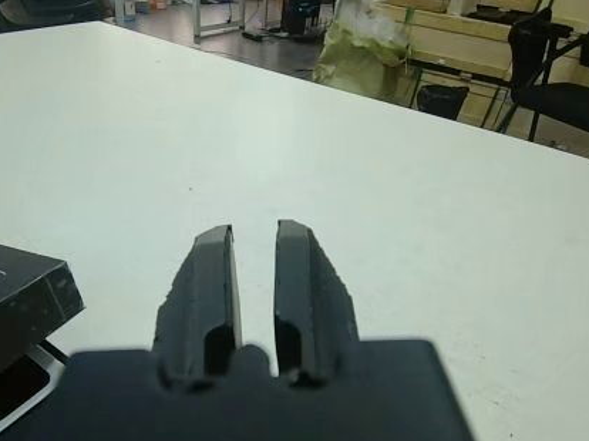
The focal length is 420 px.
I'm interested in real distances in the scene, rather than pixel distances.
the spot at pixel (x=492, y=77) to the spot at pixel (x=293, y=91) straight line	79 in
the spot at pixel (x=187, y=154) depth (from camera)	17 in
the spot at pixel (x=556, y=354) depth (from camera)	10 in
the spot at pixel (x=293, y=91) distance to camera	27 in
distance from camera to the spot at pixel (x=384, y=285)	12 in
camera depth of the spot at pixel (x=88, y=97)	22 in
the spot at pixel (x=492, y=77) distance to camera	91 in
